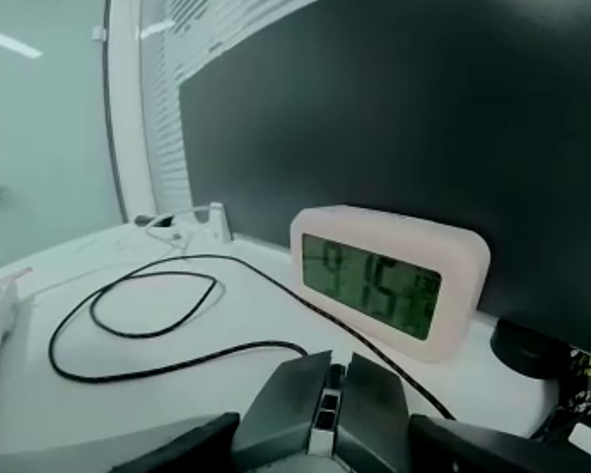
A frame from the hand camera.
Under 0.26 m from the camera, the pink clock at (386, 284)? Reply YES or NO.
YES

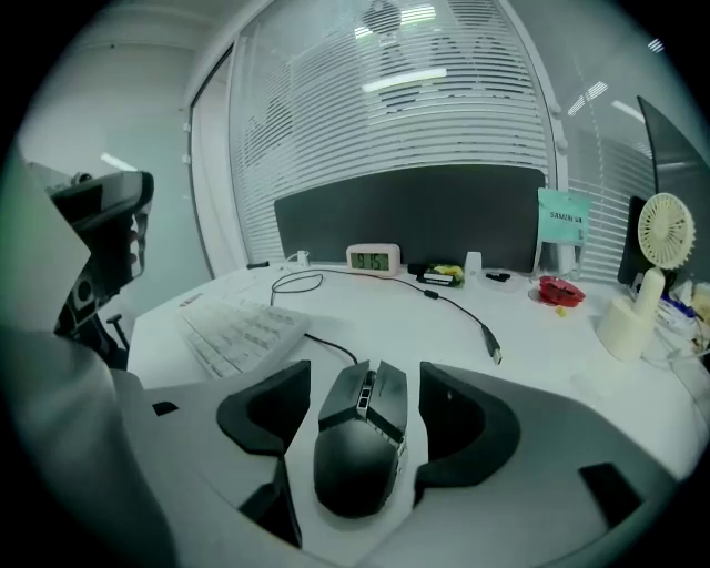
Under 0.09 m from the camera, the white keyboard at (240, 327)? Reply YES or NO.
NO

